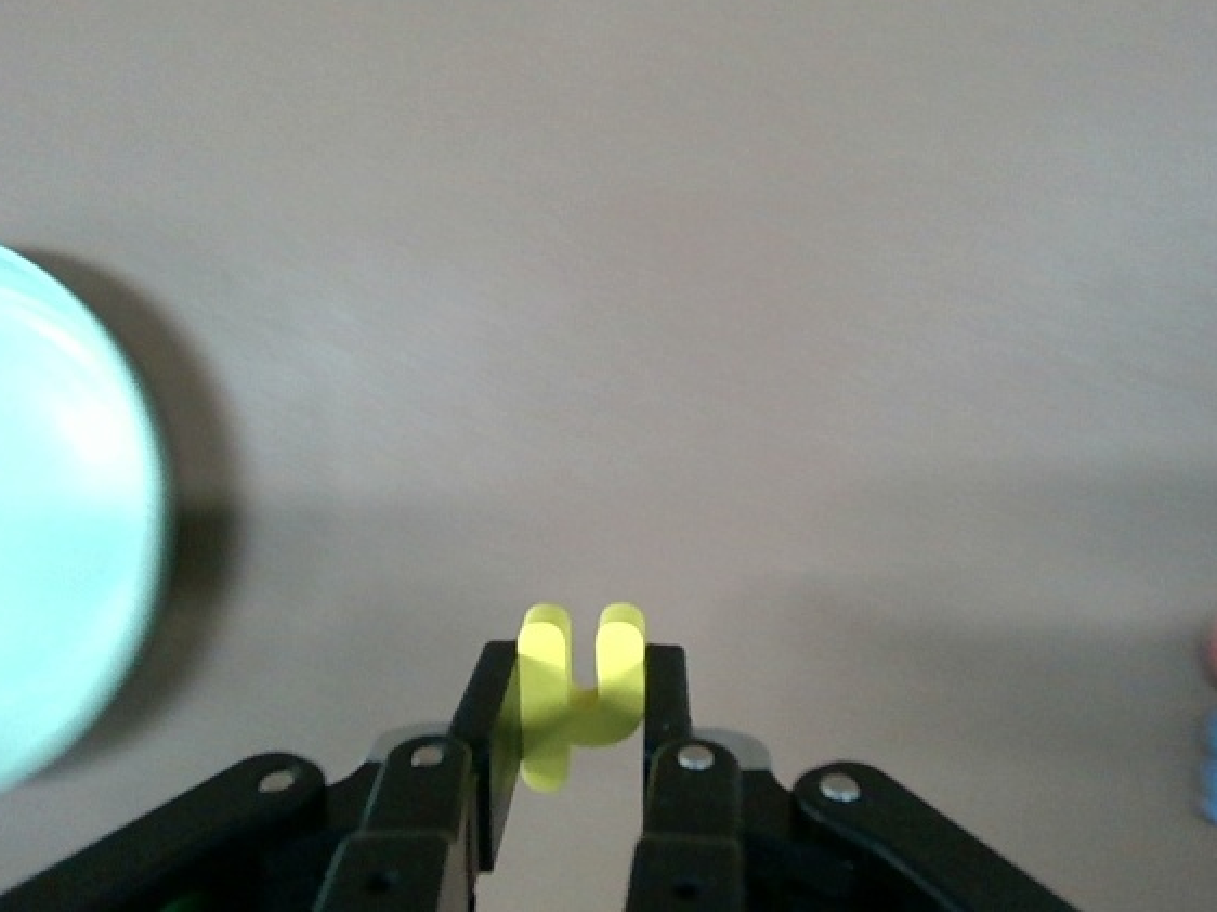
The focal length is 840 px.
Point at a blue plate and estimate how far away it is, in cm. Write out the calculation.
Location: (48, 447)
Edges: (51, 280), (51, 759)
Size in pixels = 759 - 280 = 479 px
Real size ≈ 15.8 cm
Depth = focal length * real size / size in pixels = 840 * 15.8 / 479 = 27.7 cm
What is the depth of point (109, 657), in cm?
27.7
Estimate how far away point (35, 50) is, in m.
0.313
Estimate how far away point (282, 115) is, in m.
0.300
